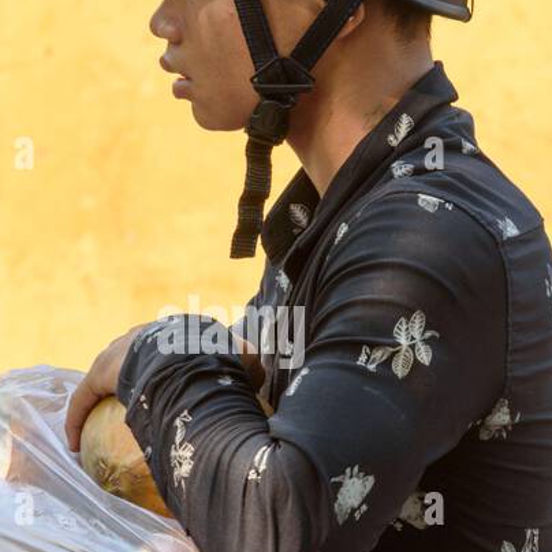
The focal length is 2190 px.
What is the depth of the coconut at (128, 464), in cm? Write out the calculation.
Edge pixels: (111, 397), (163, 517)
Actual size ~ 12.5 cm
Size in the image = sqrt((163 - 111)**2 + (517 - 397)**2) = 131 px
Distance from the camera = focal length * actual size / size in the image = 2190 * 12.5 / 131 = 209.0 cm
